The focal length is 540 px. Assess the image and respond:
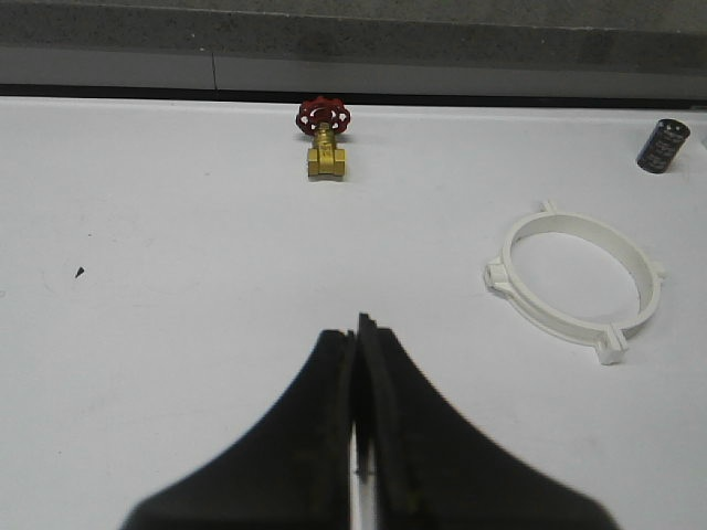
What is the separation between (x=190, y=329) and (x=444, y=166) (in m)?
0.28

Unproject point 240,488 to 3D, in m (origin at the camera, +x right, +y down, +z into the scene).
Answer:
(-0.013, 0.028, 0.062)

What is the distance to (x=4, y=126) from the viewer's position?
1.669ft

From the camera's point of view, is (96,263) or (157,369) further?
(96,263)

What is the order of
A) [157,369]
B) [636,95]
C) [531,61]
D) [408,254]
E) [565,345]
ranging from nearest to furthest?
[157,369] → [565,345] → [408,254] → [531,61] → [636,95]

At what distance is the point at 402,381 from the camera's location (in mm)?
96

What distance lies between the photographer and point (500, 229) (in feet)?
1.55

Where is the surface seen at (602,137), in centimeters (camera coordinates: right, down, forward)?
(26.0, -10.8, 57.2)

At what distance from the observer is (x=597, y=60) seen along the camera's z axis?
0.57 meters

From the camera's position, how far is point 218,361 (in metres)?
0.36

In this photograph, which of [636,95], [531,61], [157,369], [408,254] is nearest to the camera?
[157,369]

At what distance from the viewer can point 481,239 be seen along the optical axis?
18.16 inches

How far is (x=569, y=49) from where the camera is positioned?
55.7 centimetres

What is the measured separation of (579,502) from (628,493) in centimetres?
31.9

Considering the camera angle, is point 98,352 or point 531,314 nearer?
point 98,352

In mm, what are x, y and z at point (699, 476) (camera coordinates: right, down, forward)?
(211, 144, 332)

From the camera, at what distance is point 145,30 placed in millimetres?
504

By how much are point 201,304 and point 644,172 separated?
0.43m

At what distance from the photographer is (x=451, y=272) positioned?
433mm

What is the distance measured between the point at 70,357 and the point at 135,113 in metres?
0.28

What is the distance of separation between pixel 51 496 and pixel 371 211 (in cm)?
30.1

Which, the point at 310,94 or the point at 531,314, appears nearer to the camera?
the point at 531,314

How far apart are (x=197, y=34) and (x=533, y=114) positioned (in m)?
0.36
